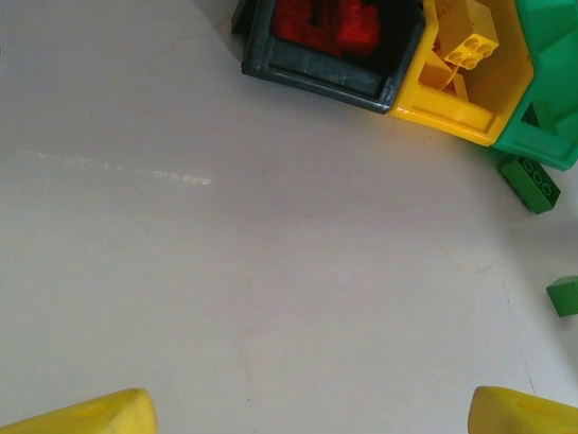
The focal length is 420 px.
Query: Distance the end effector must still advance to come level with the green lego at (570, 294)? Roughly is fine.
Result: 27 cm
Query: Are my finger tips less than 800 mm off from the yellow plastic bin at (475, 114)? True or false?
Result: true
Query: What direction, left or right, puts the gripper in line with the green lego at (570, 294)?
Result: right
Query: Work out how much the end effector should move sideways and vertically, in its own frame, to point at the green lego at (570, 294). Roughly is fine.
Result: 25 cm right and 13 cm down
